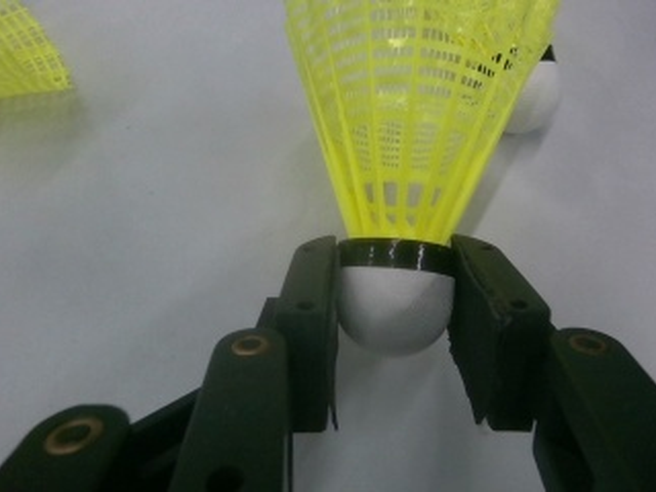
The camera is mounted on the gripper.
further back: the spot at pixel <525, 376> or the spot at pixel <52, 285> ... spot at pixel <52, 285>
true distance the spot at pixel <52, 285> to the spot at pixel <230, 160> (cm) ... 6.1
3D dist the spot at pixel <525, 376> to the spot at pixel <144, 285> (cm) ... 10.0
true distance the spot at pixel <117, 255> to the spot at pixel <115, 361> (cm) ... 2.9
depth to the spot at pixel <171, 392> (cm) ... 11.4
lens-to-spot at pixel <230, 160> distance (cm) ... 14.2
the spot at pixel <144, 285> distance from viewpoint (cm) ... 12.4
